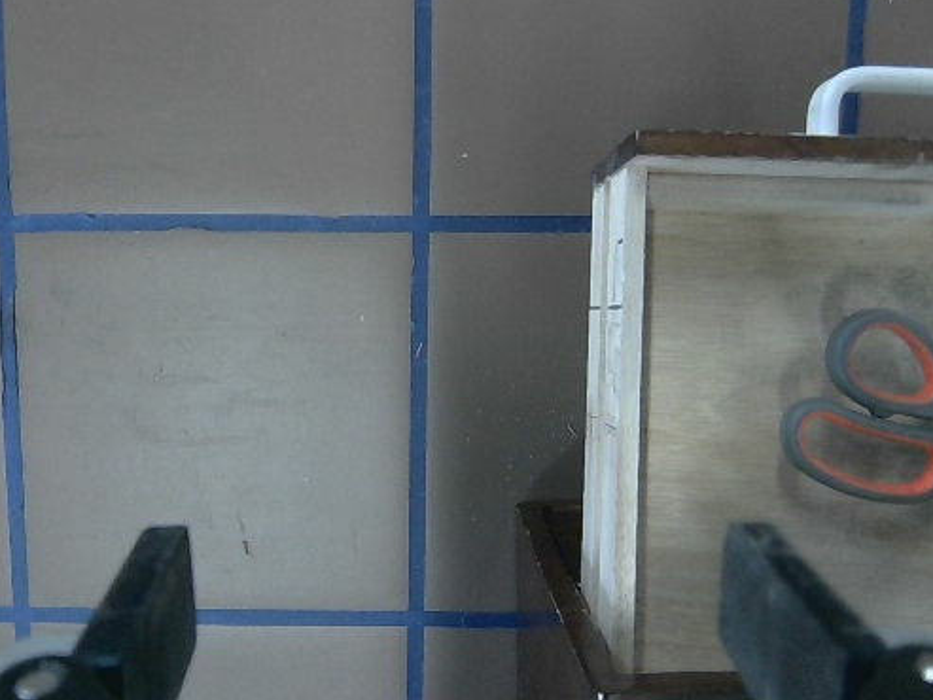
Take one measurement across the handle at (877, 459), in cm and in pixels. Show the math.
True span ≈ 3.4 cm
Opposite edges: (868, 497), (887, 422)
Apparent span = √((887 − 868)² + (497 − 422)²) = 77 px
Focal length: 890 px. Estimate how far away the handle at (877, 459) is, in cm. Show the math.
Depth = focal length × true span / apparent span = 890 × 3.4 / 77 = 39.3 cm
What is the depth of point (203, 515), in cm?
52.3
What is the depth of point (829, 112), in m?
0.357
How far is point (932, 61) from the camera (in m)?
0.489
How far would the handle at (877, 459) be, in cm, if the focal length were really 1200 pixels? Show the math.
Depth = focal length × true span / apparent span = 1200 × 3.4 / 77 = 53.0 cm
